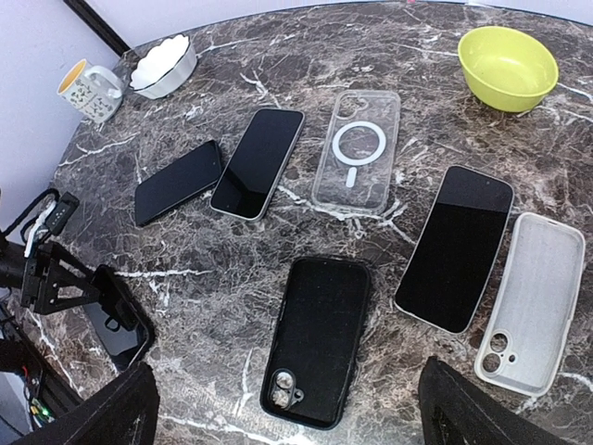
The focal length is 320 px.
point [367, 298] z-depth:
26 cm
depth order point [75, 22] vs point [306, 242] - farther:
point [75, 22]
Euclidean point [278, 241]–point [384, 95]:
20 cm
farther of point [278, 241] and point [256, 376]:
point [278, 241]
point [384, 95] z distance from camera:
33 cm
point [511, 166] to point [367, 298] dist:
20 cm
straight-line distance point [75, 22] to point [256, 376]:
89 cm
